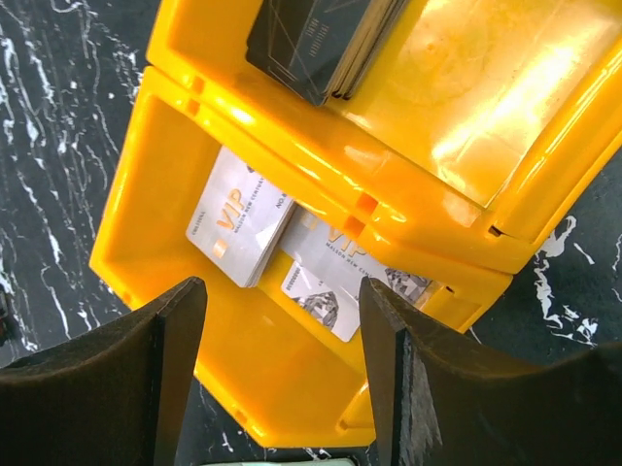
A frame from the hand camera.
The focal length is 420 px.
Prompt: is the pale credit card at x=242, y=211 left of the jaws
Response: Yes

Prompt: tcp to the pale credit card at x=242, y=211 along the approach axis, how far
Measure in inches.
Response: About 3.3 inches

